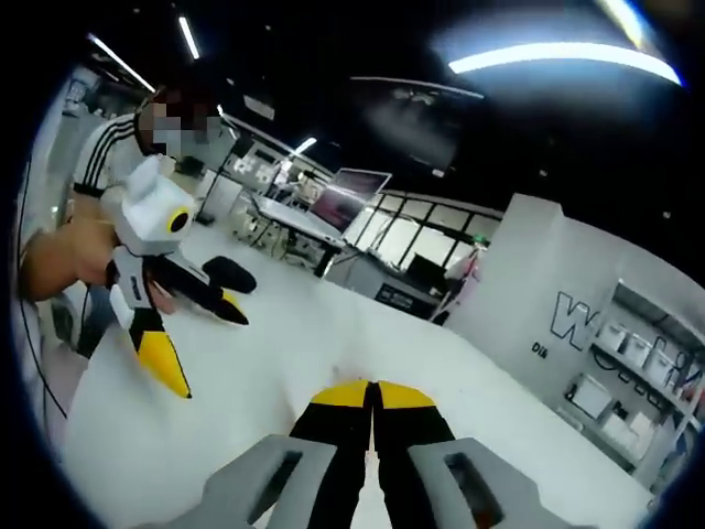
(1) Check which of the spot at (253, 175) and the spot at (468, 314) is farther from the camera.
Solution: the spot at (253, 175)
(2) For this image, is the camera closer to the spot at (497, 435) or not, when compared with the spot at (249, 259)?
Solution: yes
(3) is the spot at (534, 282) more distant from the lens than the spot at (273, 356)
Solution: yes
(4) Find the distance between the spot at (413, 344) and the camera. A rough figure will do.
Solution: 59 cm
